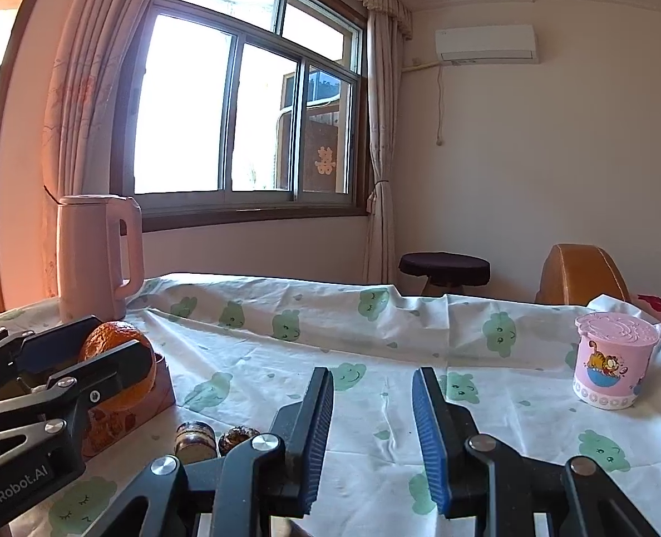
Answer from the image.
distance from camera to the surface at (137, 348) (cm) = 13.3
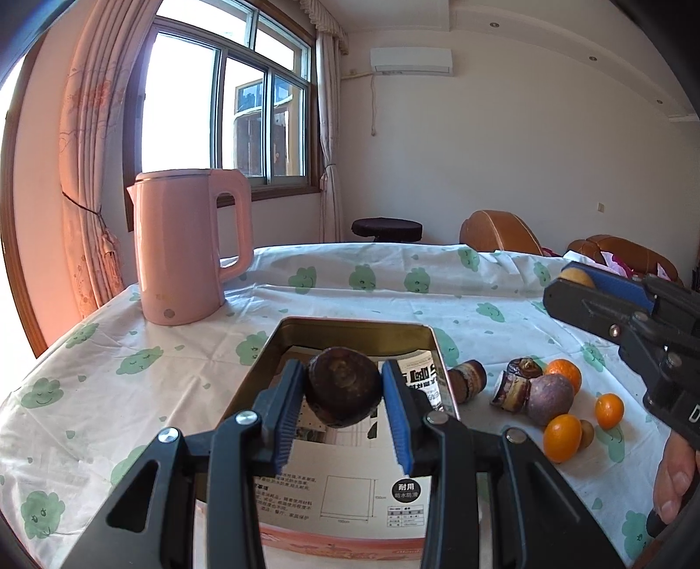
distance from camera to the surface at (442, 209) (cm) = 228.8
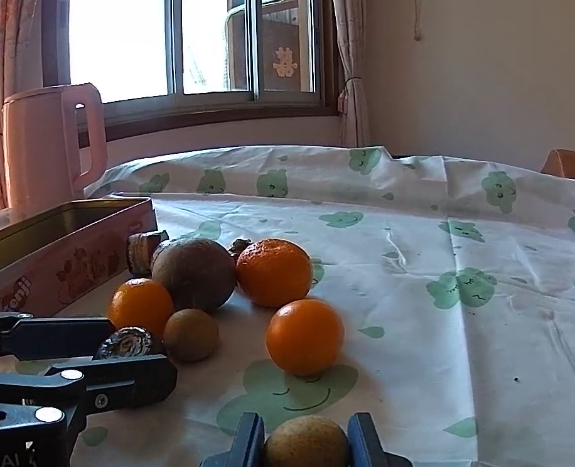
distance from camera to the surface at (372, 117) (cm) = 258.6
